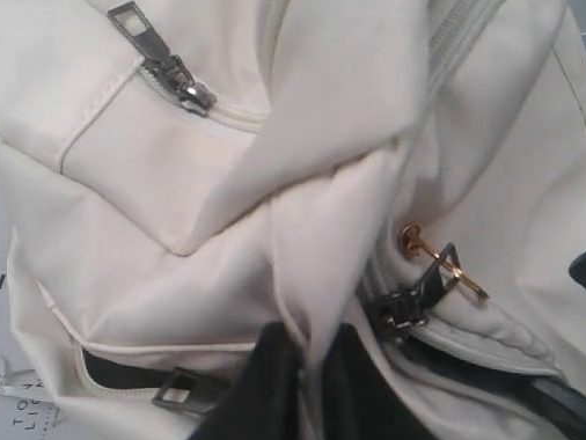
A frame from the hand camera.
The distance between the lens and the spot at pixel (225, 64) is 19.6 centimetres.
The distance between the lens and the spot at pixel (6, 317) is 22.2 centimetres.
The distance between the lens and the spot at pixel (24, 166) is 17.0 centimetres.
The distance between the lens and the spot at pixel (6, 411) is 22.6 centimetres.
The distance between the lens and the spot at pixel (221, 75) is 19.5 centimetres.
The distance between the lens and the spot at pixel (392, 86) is 11.0 centimetres.
